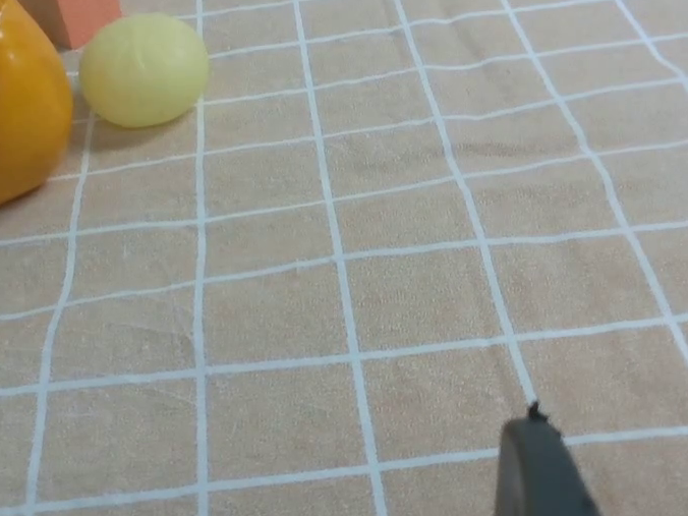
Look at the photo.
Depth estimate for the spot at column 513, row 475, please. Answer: 10.1 cm.
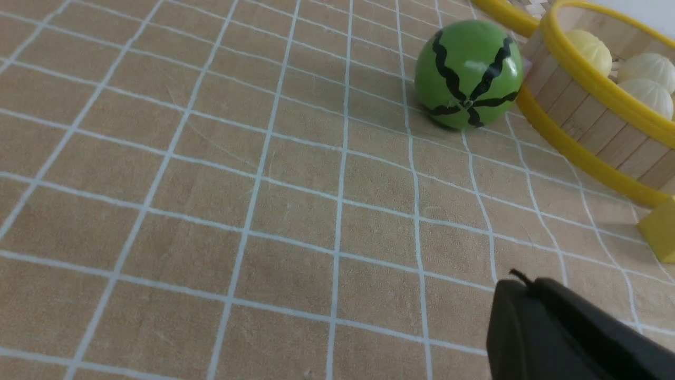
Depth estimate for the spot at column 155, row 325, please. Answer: 18.7 cm.
